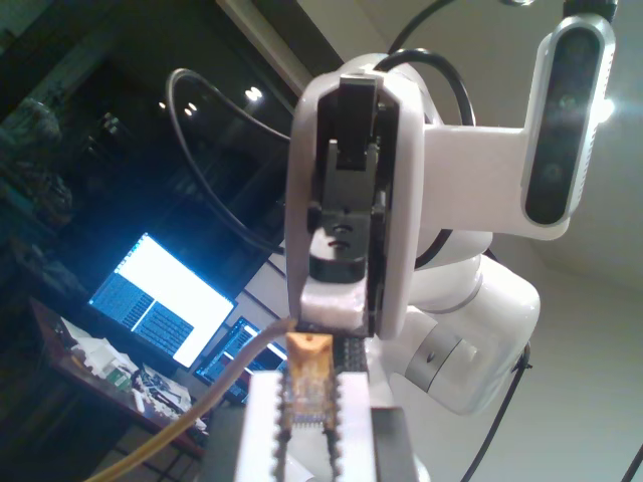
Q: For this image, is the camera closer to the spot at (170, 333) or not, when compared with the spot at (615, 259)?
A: Yes
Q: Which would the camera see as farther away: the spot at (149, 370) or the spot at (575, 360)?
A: The spot at (575, 360)
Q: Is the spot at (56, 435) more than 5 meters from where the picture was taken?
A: No
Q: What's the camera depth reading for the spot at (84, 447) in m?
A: 2.28 meters
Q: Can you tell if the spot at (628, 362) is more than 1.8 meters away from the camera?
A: Yes
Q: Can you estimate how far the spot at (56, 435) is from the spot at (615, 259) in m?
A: 2.58 meters
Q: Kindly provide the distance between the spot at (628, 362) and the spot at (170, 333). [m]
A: 2.07 meters
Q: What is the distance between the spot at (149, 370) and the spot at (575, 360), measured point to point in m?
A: 1.99 meters
